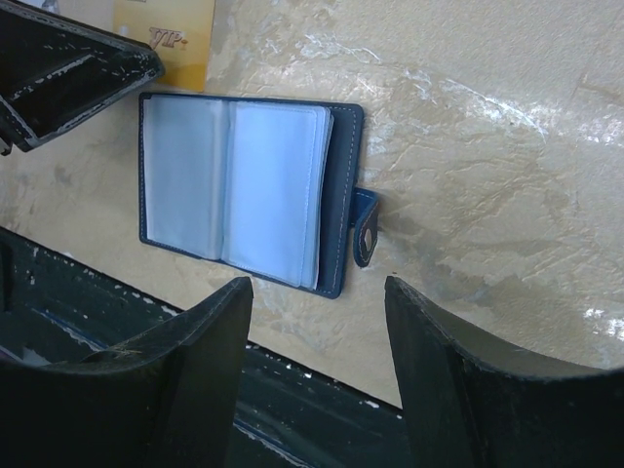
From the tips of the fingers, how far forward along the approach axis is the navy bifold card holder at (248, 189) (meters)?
~0.080 m
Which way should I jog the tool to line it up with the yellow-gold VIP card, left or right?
left
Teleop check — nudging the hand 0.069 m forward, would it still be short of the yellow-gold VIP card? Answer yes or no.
yes
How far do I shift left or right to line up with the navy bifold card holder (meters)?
0.039 m left
